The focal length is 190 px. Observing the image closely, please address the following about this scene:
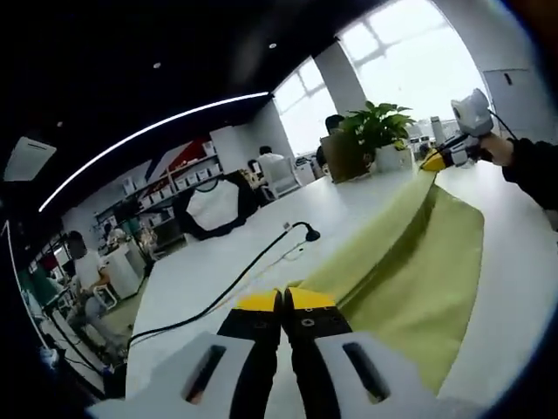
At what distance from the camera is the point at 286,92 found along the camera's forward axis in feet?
11.515

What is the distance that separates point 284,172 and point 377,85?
6.345ft

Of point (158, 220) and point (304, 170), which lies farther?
point (158, 220)

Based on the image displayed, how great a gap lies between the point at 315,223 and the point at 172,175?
15.957 ft

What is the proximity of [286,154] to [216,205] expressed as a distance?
12.684 ft

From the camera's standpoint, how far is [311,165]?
11.098 ft

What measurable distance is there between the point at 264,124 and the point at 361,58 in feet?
11.102

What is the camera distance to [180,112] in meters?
2.982

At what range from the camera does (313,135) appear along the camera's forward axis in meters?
3.497

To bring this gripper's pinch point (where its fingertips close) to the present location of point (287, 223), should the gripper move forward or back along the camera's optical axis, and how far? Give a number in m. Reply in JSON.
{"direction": "forward", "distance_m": 0.293}

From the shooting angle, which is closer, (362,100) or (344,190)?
(344,190)

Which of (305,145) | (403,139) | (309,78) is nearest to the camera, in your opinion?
(403,139)

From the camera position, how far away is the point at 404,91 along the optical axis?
163.2cm

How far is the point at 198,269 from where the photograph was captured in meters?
0.506

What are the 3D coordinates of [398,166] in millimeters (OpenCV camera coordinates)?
(559, -203, 768)

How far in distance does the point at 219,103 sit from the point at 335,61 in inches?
92.81

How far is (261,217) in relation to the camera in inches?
32.55

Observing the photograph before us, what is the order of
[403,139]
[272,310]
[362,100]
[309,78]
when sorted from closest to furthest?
[272,310], [403,139], [362,100], [309,78]

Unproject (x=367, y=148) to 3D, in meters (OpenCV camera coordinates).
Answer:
(0.417, -0.296, 0.830)

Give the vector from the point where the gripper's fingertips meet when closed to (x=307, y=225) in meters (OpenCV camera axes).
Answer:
(0.057, -0.006, 0.321)

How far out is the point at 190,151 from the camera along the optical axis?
14.682ft

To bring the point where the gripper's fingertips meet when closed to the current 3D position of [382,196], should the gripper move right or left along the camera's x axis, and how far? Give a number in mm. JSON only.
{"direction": "right", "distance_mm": 320}

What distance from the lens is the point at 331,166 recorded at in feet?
3.025

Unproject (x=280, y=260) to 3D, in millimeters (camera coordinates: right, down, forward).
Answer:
(-11, 122, 410)

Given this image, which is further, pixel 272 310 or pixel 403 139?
pixel 403 139

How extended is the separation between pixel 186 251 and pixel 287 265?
574 millimetres

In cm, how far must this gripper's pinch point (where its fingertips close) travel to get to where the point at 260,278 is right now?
26.8
